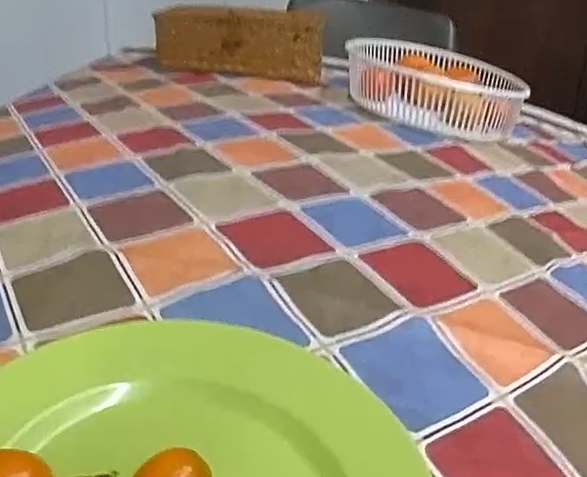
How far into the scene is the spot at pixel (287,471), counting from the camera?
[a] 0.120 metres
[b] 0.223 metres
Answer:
[b] 0.223 metres
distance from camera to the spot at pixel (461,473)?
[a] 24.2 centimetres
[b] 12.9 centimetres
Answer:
[a] 24.2 centimetres
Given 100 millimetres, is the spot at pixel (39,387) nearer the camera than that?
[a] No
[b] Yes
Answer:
[a] No
